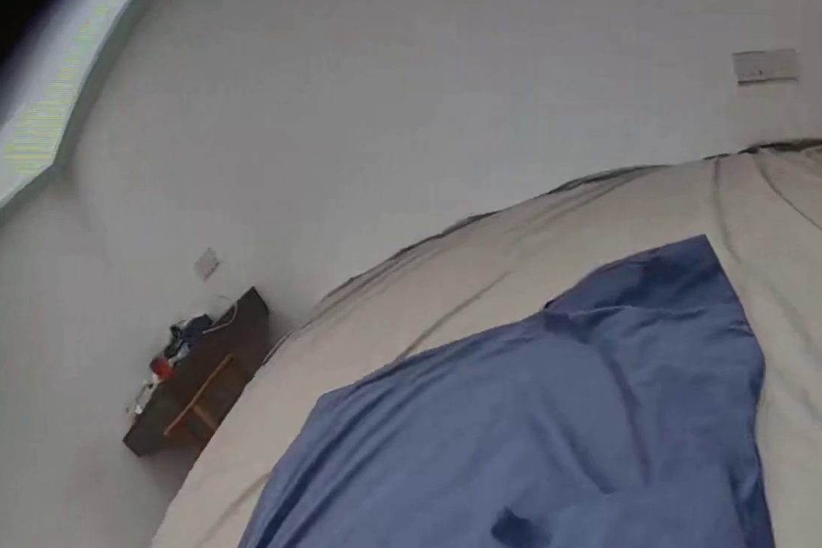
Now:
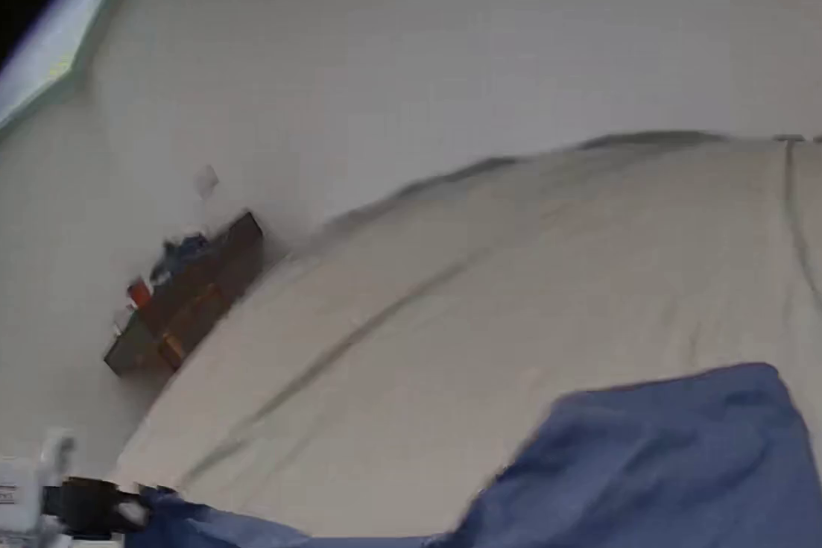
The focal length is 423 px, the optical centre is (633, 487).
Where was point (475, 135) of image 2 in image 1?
[455, 196]
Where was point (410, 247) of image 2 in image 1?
[429, 287]
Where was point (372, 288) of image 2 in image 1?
[408, 318]
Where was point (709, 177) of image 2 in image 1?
[655, 199]
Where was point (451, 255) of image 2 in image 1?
[469, 285]
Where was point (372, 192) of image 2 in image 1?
[369, 257]
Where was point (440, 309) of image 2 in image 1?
[476, 316]
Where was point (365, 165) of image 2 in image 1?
[361, 233]
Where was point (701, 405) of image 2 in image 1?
[666, 321]
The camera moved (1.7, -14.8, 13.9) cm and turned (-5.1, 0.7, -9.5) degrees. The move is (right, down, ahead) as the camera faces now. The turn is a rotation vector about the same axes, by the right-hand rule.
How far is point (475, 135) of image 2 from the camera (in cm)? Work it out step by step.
Match in image 1: (455, 196)
Lens distortion: too large to triangulate
Depth ≈ 81.3 cm
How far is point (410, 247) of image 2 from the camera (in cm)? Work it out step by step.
Match in image 1: (429, 287)
Lens distortion: too large to triangulate
Depth ≈ 57.2 cm
